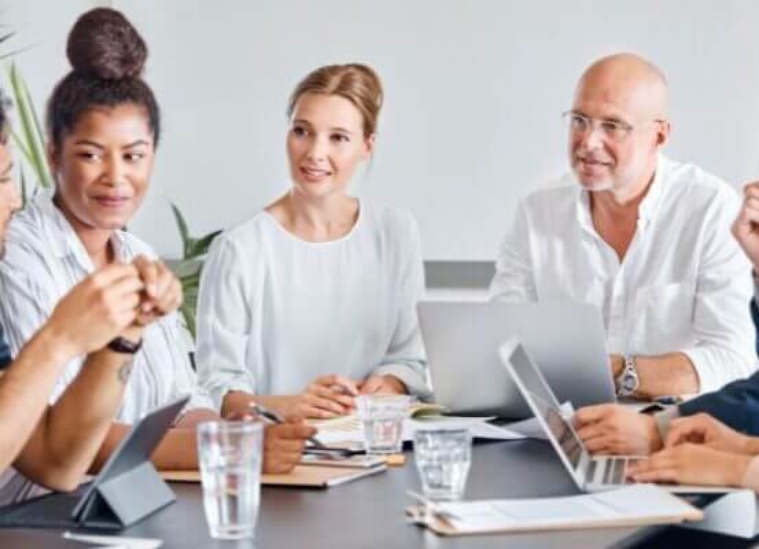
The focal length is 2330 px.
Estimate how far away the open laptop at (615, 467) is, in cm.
308.1
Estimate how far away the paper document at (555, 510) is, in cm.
289.3
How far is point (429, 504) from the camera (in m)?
2.874
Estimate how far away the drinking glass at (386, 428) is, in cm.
325.9
